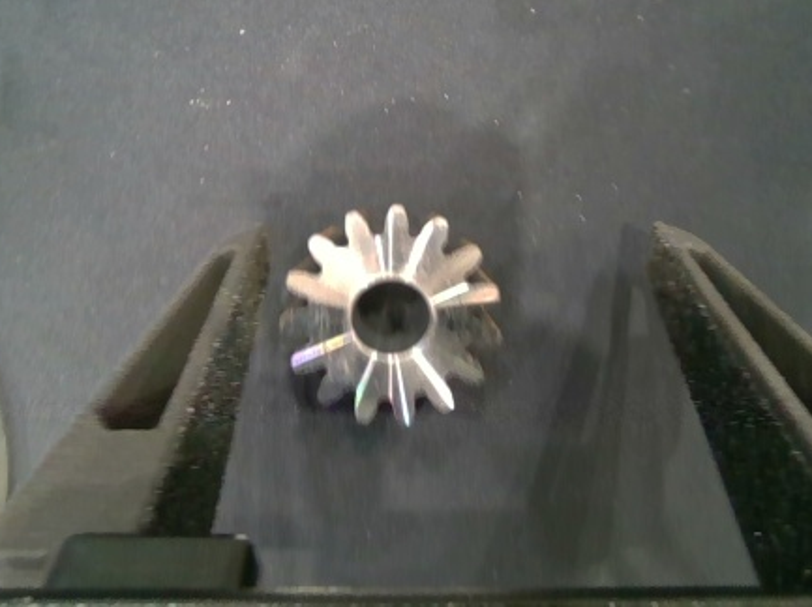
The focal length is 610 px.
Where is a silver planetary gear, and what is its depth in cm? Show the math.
Location: (394, 281)
Opposite edges: (389, 211), (399, 420)
Apparent size = sqrt((399 - 389)^2 + (420 - 211)^2) = 209 px
True size ≈ 4.1 cm
Depth = focal length * true size / apparent size = 610 * 4.1 / 209 = 12.0 cm
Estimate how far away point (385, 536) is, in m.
0.150
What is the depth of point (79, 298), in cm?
14.2
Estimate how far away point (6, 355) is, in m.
0.144
